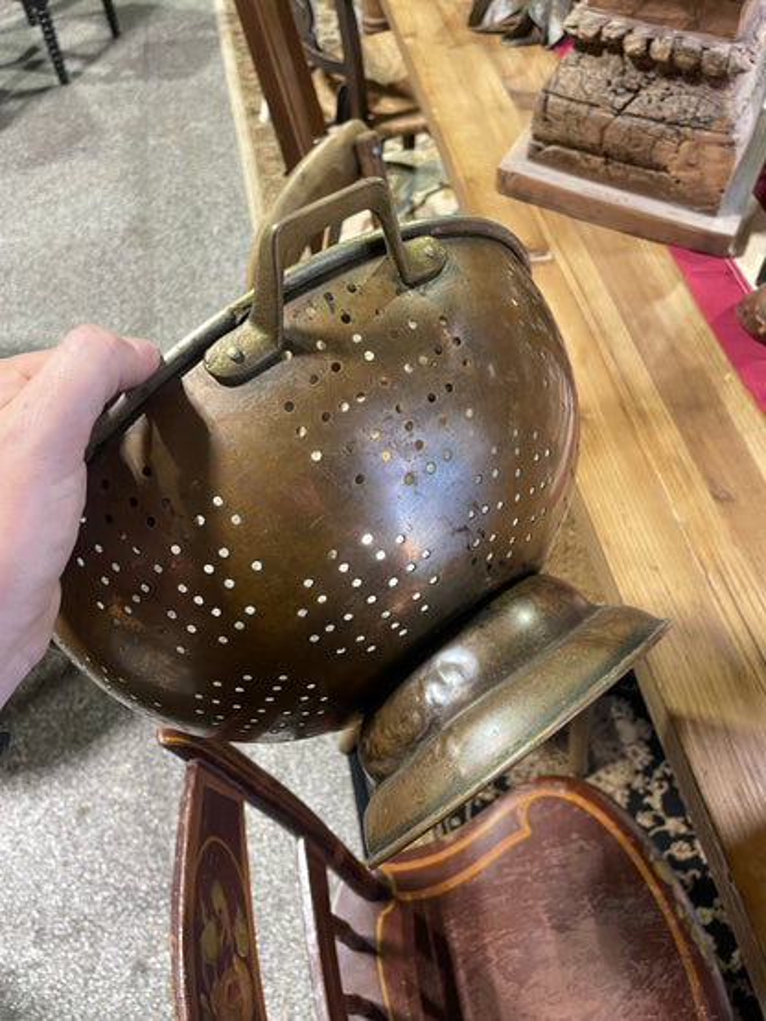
[INFO] the copper colander observed depth: 51.6 cm
[INFO] distance between the copper colander located at (323, 479) and the surface at (525, 367): 11.3 cm
[INFO] camera range to the surface at (426, 716): 55.7 cm
[INFO] sensor-to-metal handle loop located at (293, 238) distance: 50.0 cm
